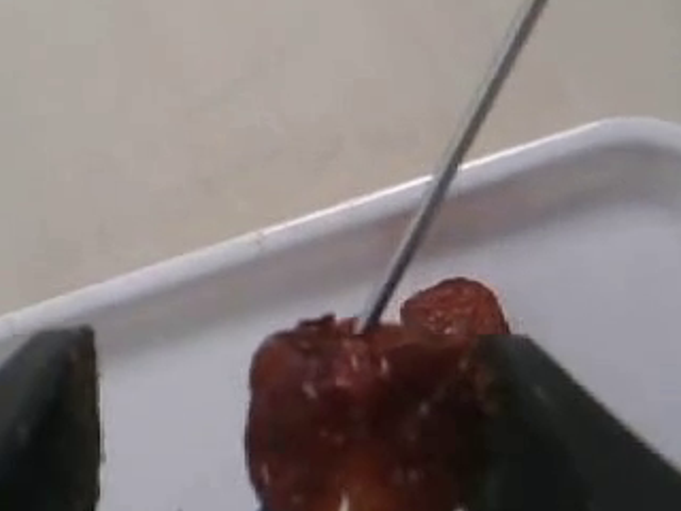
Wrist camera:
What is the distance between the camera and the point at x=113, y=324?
0.273 m
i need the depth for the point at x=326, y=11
0.271 m
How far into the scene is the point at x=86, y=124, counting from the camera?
0.279 m
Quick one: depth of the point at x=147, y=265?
0.275 m
